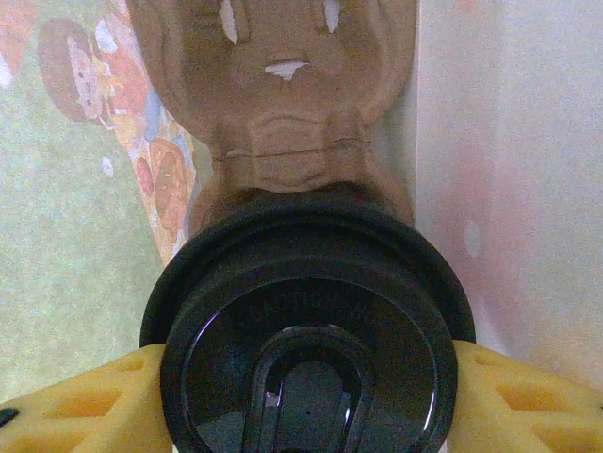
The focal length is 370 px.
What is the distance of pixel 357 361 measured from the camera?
0.078 m

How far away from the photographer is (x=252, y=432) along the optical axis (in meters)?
0.083

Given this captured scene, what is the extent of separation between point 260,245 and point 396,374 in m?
0.041

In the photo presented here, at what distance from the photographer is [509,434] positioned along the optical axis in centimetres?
6.1

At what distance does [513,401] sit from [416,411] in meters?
0.024

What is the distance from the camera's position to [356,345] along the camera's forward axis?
7.7 centimetres

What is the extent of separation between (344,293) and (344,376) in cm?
1.9

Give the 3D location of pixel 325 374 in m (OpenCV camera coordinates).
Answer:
(0.005, 0.032, 0.080)

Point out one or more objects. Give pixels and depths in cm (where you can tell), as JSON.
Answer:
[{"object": "brown moulded cardboard carrier", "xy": [283, 104]}, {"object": "takeout coffee", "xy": [306, 321], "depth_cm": 7.8}]

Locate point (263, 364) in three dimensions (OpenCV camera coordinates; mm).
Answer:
(-8, 29, 78)

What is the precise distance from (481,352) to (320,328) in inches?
1.52

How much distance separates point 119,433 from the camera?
0.217 ft

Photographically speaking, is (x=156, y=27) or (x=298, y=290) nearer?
(x=298, y=290)

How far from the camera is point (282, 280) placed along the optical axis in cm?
7.6

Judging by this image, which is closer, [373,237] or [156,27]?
[373,237]

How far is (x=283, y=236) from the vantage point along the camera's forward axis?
0.274ft

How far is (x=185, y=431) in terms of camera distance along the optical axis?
0.082 meters
